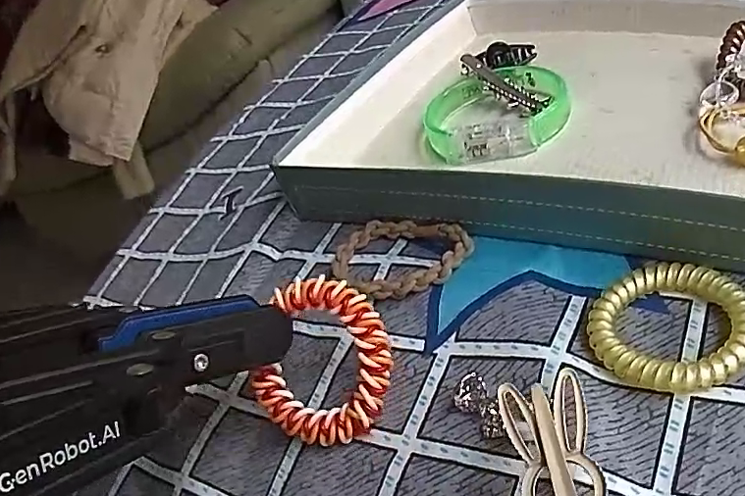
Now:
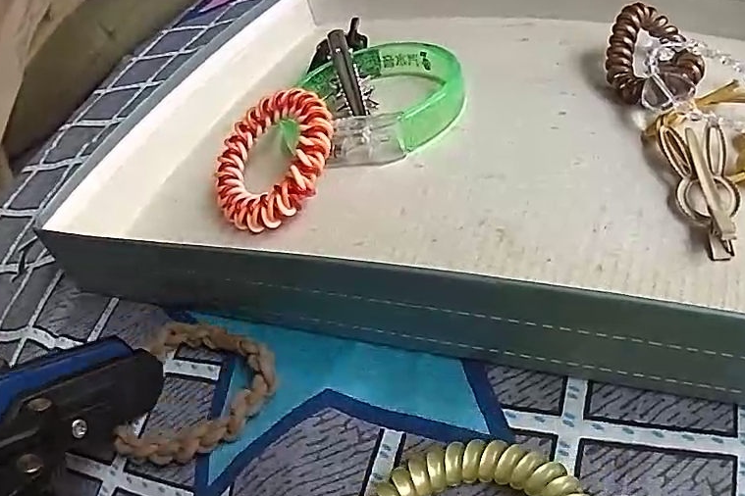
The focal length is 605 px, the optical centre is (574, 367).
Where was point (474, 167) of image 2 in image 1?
[626, 138]
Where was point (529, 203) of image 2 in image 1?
[668, 161]
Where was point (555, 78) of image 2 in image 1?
[679, 79]
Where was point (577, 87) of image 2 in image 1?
[697, 85]
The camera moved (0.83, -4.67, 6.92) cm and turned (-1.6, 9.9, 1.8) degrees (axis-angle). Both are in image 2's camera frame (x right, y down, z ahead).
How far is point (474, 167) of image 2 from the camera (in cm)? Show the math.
In image 1: (626, 138)
Lens distortion: too large to triangulate
Estimated depth ≈ 19.4 cm
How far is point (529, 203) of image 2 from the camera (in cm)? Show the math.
In image 1: (668, 161)
Lens distortion: too large to triangulate
Estimated depth ≈ 18.3 cm
